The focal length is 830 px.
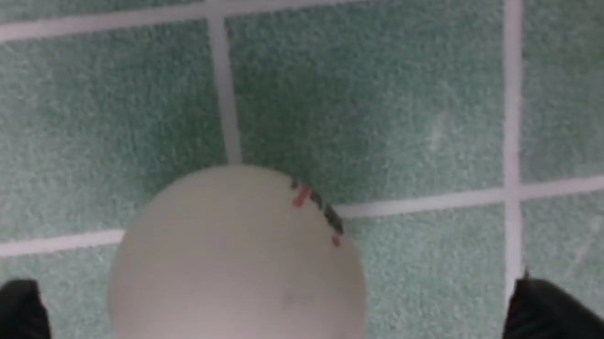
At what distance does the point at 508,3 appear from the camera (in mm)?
144

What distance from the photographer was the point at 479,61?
14.7cm

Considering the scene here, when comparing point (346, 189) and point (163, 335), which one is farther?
point (346, 189)

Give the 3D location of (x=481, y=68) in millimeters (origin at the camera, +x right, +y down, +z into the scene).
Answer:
(32, -18, 148)

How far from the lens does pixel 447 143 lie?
153 millimetres

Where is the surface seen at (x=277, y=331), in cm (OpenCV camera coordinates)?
(-0.4, 2.4, 12.3)

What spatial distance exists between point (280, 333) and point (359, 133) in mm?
44

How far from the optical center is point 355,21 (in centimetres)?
14.2

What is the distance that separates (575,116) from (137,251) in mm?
83

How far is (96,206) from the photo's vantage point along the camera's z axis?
0.495 feet

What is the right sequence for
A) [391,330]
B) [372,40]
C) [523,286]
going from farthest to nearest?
[391,330]
[372,40]
[523,286]

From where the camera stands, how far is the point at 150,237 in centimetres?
12.4

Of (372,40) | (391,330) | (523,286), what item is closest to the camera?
(523,286)

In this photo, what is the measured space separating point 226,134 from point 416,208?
3.9 cm

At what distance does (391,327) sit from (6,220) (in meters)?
0.077

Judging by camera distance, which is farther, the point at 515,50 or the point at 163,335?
the point at 515,50

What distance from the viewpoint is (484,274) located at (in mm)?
165

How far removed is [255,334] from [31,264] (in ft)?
0.180

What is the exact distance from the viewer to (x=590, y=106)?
0.501ft

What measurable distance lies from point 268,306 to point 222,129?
0.038 meters

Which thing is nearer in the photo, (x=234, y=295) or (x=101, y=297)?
(x=234, y=295)

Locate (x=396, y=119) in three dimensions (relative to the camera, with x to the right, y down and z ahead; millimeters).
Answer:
(17, -9, 150)

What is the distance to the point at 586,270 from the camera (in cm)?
16.7
